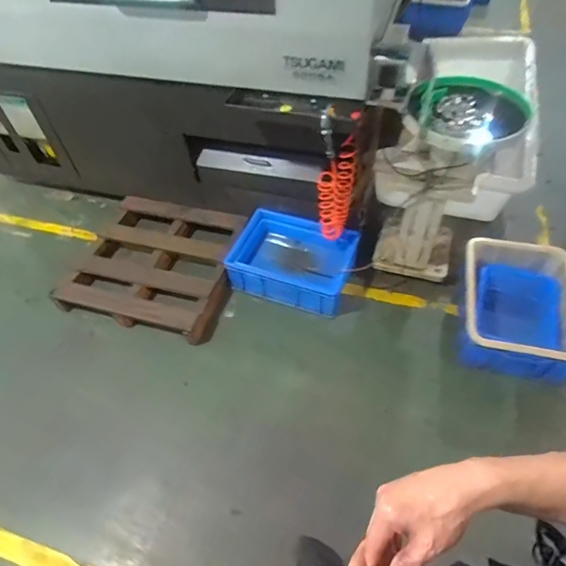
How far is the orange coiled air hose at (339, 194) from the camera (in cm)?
156.6
